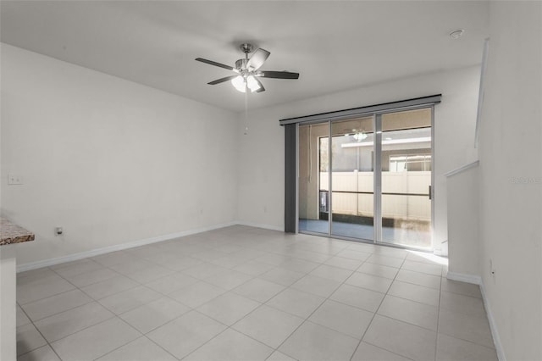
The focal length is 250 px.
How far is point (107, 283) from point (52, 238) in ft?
4.31

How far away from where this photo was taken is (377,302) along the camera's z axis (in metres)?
2.39

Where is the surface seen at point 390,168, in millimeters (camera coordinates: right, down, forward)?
(2047, -210, 4305)

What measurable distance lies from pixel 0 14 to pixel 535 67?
420 centimetres

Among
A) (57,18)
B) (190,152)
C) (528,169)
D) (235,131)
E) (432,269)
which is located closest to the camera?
(528,169)

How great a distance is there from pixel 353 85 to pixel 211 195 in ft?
12.0

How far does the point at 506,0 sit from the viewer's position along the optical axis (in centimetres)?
150

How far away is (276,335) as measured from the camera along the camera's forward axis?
191 centimetres

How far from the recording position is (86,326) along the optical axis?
2.00 meters

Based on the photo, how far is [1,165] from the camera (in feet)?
9.87

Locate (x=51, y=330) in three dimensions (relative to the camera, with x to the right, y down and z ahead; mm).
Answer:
(-1703, 1165, 1953)

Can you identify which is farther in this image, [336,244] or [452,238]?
[336,244]

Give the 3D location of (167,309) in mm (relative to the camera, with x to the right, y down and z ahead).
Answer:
(-931, 1159, 2262)

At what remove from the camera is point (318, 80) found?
166 inches

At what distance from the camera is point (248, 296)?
2.52 metres

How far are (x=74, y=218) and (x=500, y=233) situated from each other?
15.4ft

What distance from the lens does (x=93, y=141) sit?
12.4 feet

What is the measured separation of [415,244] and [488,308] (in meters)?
2.09

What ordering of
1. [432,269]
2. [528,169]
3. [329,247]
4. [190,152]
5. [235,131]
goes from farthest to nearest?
1. [235,131]
2. [190,152]
3. [329,247]
4. [432,269]
5. [528,169]

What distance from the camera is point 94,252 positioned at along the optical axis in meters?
3.79

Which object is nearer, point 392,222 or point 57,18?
point 57,18

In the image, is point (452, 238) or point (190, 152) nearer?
point (452, 238)

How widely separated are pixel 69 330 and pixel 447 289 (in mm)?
3493
